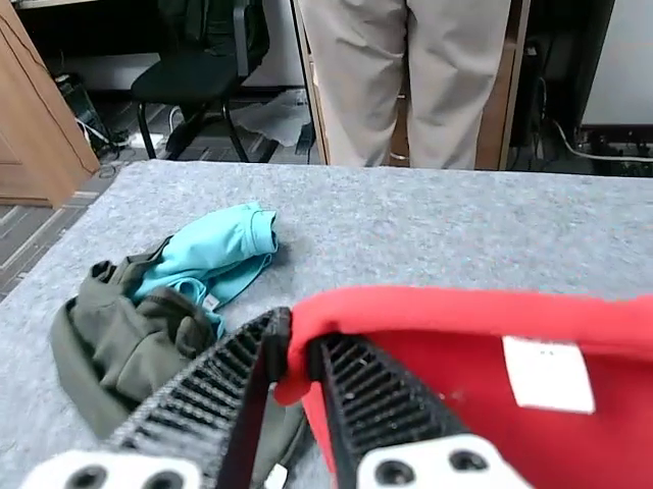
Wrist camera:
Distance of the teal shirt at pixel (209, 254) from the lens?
17.4 inches
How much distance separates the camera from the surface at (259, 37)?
63.0 inches
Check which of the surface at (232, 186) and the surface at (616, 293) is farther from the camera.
the surface at (232, 186)
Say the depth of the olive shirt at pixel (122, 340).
15.7 inches
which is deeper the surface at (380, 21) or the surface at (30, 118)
the surface at (30, 118)
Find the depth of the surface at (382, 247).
18.9 inches
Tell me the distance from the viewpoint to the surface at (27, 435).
16.4 inches
